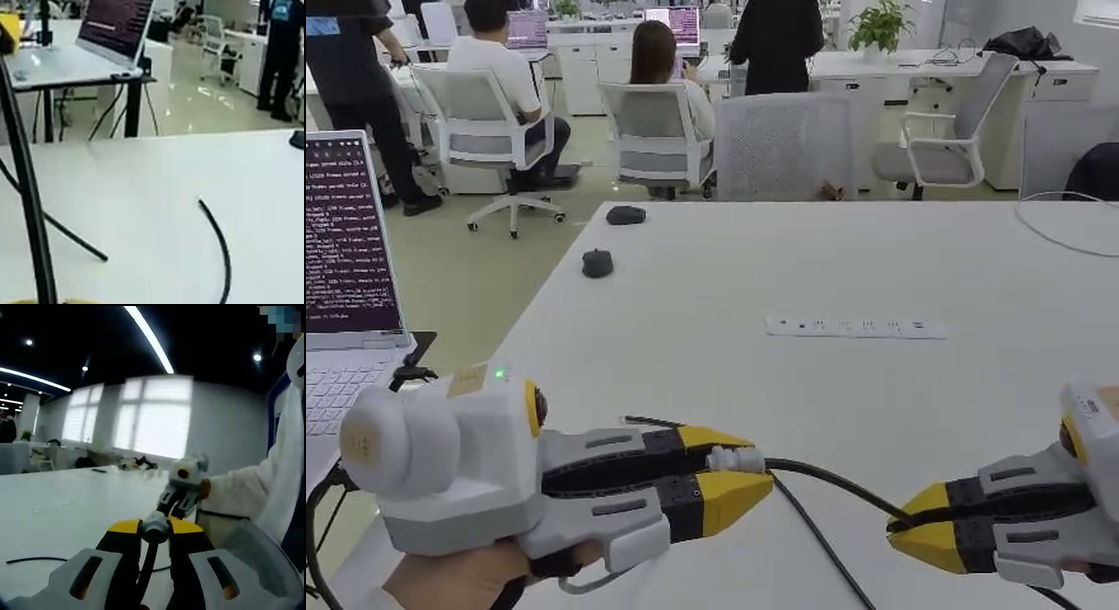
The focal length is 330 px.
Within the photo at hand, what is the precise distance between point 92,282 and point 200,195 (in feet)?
0.852

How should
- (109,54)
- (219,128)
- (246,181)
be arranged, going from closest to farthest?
(246,181)
(109,54)
(219,128)

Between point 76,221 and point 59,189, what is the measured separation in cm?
8.4

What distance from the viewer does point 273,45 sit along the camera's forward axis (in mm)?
3478

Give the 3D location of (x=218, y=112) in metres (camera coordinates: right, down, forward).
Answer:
(0.713, -0.407, 3.465)

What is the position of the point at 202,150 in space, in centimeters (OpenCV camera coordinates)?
(11.1, -0.4, 71.9)

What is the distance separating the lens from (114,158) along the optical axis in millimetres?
629

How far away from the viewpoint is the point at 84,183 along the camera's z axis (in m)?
0.535

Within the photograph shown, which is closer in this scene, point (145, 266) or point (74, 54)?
point (145, 266)

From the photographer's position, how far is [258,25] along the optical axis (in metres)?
5.348

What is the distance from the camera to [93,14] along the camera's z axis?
32.14 inches

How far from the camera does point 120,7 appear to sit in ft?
2.307

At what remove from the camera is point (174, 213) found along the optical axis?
50.0 centimetres

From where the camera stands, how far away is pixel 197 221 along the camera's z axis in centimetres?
49.0

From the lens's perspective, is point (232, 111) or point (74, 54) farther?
point (232, 111)

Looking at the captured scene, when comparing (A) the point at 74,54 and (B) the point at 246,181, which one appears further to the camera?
(A) the point at 74,54

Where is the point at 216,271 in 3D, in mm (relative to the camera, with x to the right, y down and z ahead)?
(88, 148, 399)

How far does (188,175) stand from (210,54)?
440.4cm

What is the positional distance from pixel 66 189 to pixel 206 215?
22.5 cm

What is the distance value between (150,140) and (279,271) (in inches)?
16.10

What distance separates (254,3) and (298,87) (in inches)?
110.40

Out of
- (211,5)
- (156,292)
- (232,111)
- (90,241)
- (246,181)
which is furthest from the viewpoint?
(211,5)

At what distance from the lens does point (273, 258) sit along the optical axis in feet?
1.415
